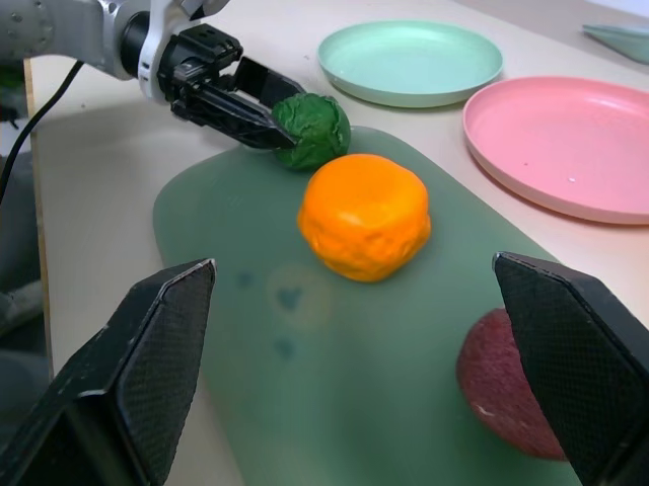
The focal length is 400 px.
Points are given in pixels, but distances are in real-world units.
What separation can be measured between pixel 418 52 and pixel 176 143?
0.967ft

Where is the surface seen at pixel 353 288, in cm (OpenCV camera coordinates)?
(1.9, 2.6, 22.5)

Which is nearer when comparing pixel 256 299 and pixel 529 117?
pixel 256 299

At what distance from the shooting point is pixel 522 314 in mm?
88

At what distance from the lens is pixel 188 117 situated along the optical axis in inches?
10.69

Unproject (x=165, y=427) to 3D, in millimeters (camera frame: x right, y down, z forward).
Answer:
(-27, 32, 69)

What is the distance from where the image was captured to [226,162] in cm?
30.7

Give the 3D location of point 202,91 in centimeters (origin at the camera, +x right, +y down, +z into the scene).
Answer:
(-7.5, -9.7, 25.5)

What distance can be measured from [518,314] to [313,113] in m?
0.212

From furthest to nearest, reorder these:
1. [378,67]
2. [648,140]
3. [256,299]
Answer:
[378,67], [648,140], [256,299]

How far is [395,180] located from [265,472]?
14.9 cm

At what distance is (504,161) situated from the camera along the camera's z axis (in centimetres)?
30.8

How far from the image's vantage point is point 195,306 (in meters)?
0.086

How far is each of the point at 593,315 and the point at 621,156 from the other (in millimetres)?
316

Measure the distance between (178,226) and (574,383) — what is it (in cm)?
23.7

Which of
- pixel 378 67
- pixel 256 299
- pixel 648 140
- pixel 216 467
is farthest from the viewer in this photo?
pixel 378 67

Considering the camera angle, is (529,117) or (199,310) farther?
(529,117)

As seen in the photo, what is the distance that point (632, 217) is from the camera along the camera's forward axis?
24.8 centimetres

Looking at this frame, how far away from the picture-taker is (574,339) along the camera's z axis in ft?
0.231

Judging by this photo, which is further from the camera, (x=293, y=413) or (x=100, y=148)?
(x=100, y=148)

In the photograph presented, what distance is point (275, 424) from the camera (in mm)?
176

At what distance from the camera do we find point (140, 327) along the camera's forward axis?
6.4 cm

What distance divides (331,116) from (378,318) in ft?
0.468
